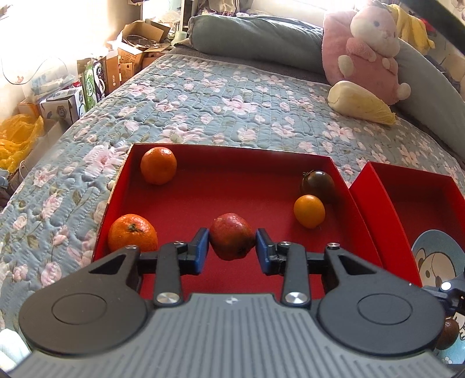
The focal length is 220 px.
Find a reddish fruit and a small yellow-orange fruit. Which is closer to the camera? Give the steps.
Reddish fruit: at (232, 236), depth ~ 13.3 cm
Small yellow-orange fruit: at (309, 211), depth ~ 20.1 cm
Compare the depths: 13.3 < 20.1
Closer to the camera: reddish fruit
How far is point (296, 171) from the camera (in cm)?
26.0
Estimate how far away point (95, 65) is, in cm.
102.1
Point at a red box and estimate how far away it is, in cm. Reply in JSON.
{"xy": [227, 186], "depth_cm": 23.4}
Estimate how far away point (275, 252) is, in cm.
10.8
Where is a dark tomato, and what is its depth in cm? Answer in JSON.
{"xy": [317, 182], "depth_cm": 21.7}
